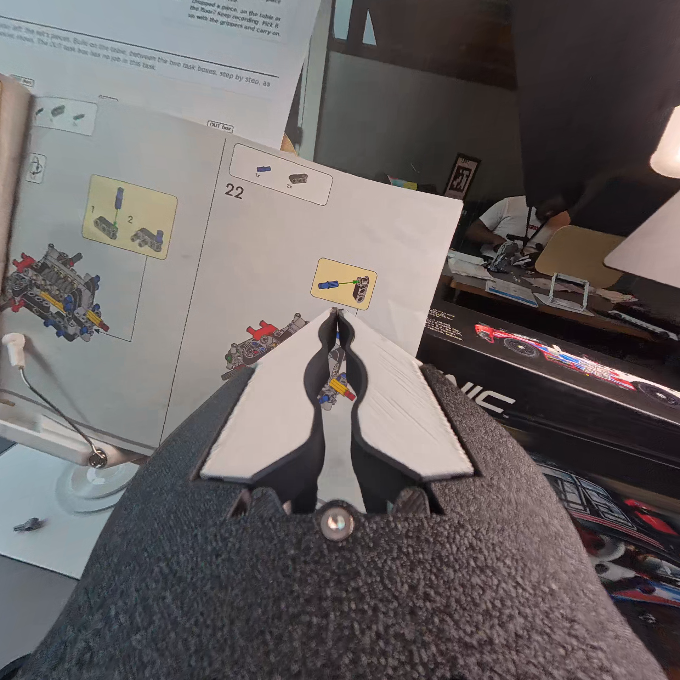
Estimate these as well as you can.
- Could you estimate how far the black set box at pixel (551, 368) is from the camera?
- Seen from the camera, the black set box at pixel (551, 368) lies at a depth of 17.1 cm.
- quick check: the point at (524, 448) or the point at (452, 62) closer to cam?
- Between the point at (524, 448) and the point at (452, 62), the lens is nearest to the point at (524, 448).
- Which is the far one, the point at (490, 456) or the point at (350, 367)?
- Between the point at (490, 456) and the point at (350, 367), the more distant from the lens is the point at (350, 367).
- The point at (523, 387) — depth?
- Seen from the camera, the point at (523, 387) lies at a depth of 17.1 cm.
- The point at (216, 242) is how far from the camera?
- The point at (216, 242) appears at a camera distance of 16.2 cm.
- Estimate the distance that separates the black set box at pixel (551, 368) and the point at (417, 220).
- The actual distance between the black set box at pixel (551, 368) and the point at (417, 220) is close to 11.9 cm.
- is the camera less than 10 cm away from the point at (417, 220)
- No
